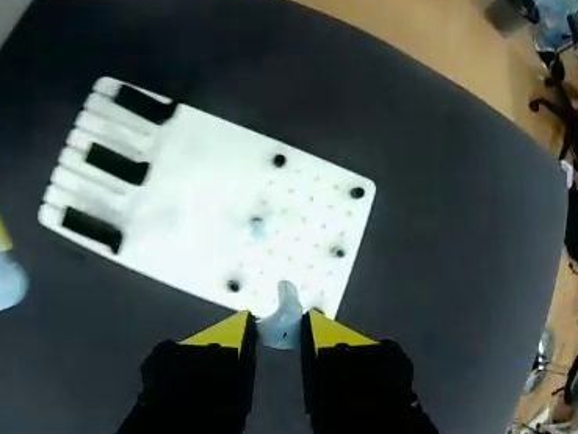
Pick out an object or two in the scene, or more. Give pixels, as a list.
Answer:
- earbud (284, 303)

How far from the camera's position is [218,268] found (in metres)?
0.287

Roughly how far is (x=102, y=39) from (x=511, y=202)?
1.759 feet

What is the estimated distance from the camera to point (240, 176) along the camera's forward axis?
0.973ft

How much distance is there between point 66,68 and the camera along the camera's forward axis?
0.881ft

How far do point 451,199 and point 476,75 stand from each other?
135.4 cm

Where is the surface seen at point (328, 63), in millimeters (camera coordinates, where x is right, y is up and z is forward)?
(42, 165, 329)

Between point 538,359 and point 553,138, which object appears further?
point 553,138

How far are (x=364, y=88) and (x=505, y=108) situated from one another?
144.6 centimetres

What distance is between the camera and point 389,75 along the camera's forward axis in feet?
1.127

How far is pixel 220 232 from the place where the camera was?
0.949 feet

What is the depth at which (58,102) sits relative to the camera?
0.873ft

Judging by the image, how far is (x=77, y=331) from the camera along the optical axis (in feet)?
0.850

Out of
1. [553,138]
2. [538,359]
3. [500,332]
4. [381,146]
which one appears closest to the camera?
[381,146]

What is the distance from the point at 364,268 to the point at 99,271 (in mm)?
254

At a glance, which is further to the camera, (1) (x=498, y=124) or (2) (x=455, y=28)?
(2) (x=455, y=28)

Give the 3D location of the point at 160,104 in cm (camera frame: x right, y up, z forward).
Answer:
(-11.6, 10.0, 27.1)

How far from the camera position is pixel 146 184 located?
0.910 ft
